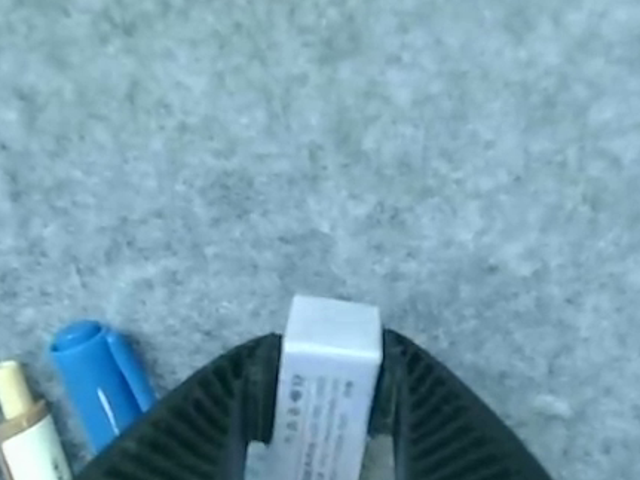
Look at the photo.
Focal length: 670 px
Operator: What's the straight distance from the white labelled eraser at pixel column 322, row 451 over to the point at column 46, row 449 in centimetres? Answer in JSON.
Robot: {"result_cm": 6.4}
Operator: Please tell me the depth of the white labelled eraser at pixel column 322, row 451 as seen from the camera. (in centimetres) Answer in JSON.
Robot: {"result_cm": 11.6}
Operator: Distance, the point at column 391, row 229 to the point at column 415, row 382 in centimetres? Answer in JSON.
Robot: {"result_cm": 3.0}
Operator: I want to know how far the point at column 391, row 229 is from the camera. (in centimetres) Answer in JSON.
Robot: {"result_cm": 12.6}
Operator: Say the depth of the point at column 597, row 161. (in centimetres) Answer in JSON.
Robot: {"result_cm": 11.7}
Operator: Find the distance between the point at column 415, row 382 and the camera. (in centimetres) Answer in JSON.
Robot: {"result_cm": 11.0}
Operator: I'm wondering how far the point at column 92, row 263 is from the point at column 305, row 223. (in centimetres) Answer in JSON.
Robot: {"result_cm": 4.4}
